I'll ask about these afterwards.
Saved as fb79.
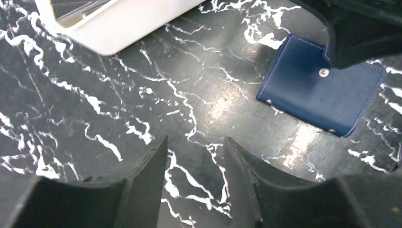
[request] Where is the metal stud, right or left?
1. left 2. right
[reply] 2.
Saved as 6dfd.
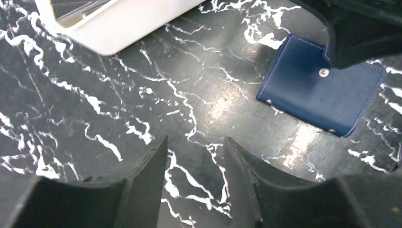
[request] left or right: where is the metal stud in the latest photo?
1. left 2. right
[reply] 2.
